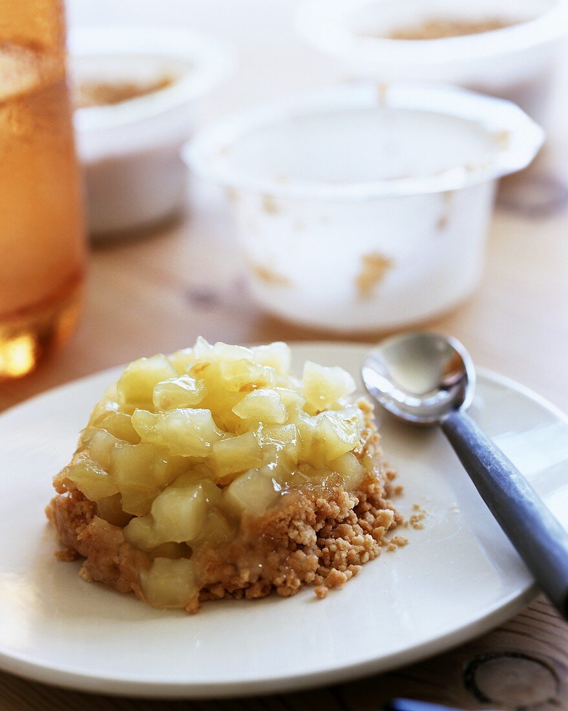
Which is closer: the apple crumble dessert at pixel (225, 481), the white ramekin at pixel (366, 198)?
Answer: the apple crumble dessert
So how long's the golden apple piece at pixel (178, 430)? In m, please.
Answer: 0.020 metres
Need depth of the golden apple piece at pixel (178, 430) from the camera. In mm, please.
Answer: 321 millimetres
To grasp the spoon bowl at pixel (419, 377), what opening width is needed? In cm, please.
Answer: 3.0 centimetres
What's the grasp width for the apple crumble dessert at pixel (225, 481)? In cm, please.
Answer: 7.5 centimetres
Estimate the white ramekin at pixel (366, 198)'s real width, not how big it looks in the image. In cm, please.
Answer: 9.4 centimetres
